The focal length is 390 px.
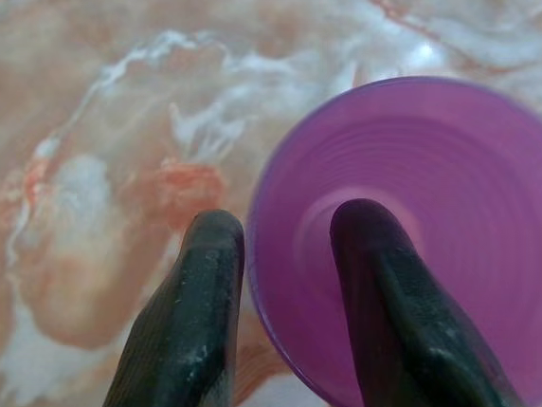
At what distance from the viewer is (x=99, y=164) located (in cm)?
19.8

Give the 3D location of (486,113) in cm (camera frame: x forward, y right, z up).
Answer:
(10.9, 6.1, 2.5)

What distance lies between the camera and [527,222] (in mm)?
112

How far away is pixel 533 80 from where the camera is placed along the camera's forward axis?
21.1 centimetres

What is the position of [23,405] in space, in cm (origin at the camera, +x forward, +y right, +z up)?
(15.0, -10.0, -8.2)

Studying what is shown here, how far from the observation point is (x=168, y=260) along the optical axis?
0.17 m

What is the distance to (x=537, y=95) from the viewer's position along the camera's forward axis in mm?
206

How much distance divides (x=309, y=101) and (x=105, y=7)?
16.0 centimetres

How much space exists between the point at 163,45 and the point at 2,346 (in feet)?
0.60

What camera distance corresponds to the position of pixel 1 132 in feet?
0.69

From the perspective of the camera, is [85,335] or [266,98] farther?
[266,98]

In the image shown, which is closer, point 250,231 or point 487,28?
point 250,231

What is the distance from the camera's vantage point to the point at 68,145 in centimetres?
20.5

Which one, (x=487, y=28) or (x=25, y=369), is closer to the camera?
(x=25, y=369)

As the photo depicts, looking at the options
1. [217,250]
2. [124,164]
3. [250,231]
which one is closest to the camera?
[217,250]

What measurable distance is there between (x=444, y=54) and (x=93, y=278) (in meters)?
0.22

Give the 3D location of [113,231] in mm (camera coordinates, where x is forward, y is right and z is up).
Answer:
(181, -76, -14)

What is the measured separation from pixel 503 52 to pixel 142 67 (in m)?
0.21

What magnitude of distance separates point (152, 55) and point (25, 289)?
14.9 centimetres

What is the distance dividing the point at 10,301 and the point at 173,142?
0.11 m

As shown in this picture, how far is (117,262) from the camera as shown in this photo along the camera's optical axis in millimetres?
174

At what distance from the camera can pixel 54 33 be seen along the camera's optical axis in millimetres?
246

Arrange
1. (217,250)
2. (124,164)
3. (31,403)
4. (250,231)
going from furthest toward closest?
(124,164) → (31,403) → (250,231) → (217,250)
